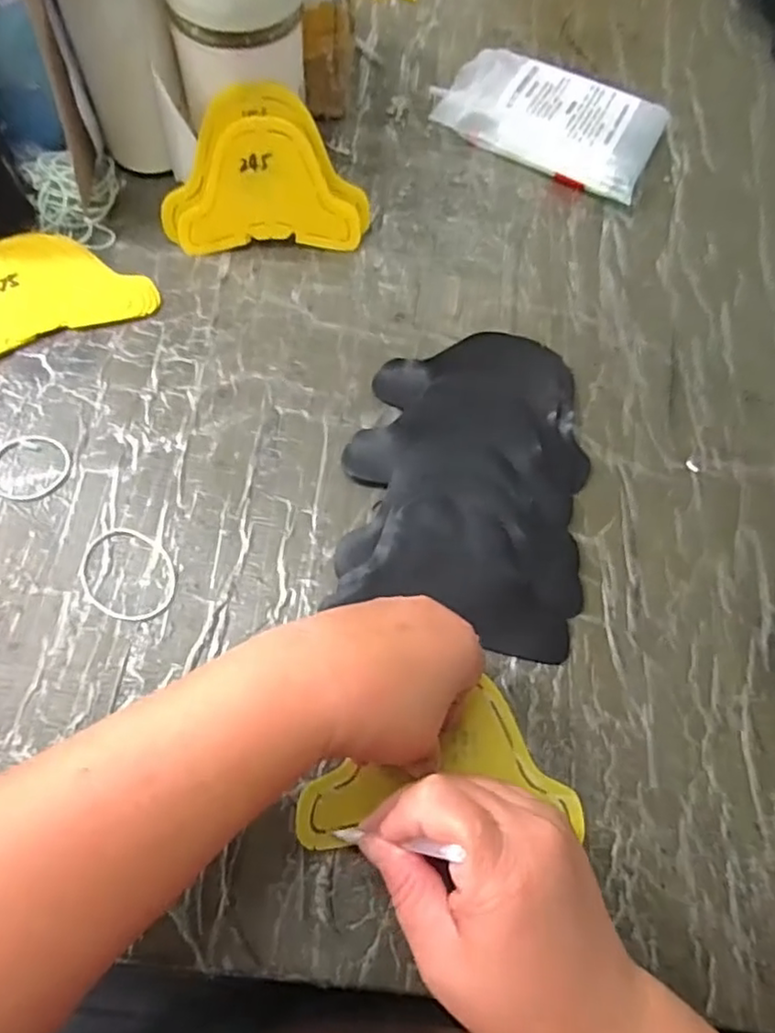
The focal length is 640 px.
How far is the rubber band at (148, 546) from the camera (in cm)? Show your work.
Opposite edges: (78, 575), (177, 575)
Real span: about 5.7 cm
Span in pixels = 177 - 78 = 99 px
Depth = focal length * real span / span in pixels = 640 * 5.7 / 99 = 36.8 cm
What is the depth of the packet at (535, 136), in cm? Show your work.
Opposite edges: (454, 80), (650, 158)
Real span: about 17.7 cm
Span in pixels = sqrt((650 - 454)^2 + (158 - 80)^2) = 211 px
Depth = focal length * real span / span in pixels = 640 * 17.7 / 211 = 53.7 cm
